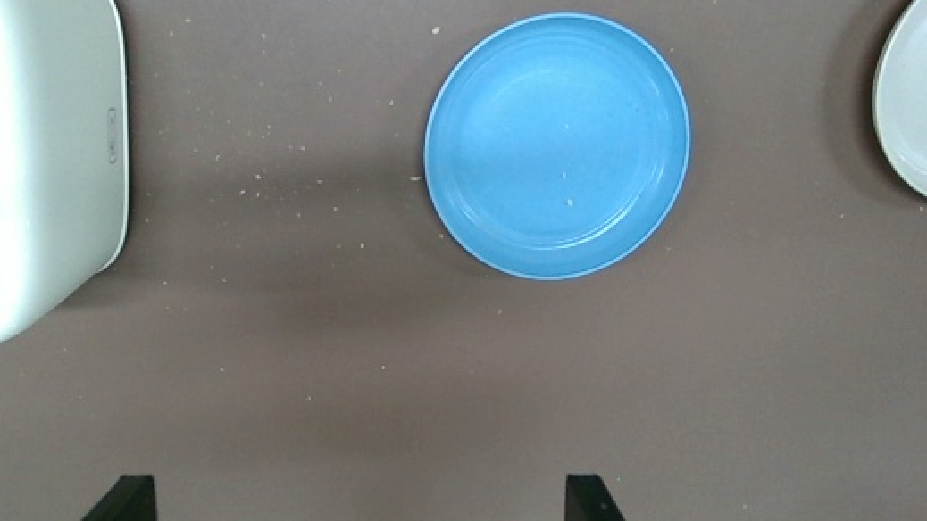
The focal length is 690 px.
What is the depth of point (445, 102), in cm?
50.4
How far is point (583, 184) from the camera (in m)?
0.535
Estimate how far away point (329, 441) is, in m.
0.595
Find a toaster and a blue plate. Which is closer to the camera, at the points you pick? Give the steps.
Toaster: at (2, 22), depth: about 34.3 cm
Blue plate: at (558, 138), depth: about 52.5 cm
Comparison: 34.3 < 52.5
Answer: toaster
